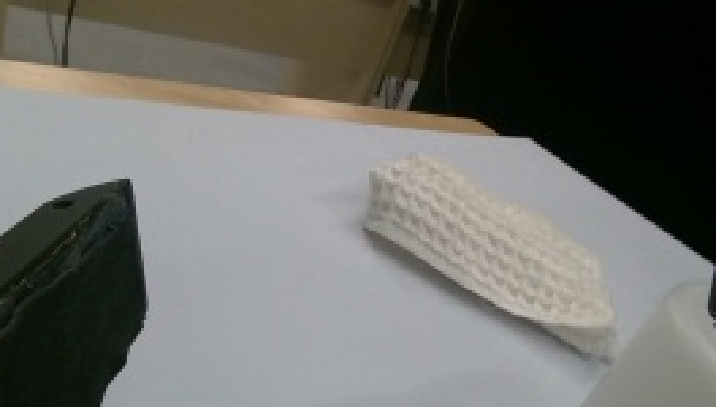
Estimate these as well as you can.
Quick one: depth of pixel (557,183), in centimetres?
61 centimetres.
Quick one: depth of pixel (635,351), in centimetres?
17 centimetres.
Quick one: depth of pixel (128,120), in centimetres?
40 centimetres.
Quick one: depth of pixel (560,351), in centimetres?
35 centimetres.
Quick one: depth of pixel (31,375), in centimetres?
7 centimetres.
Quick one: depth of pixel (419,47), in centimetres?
202 centimetres.
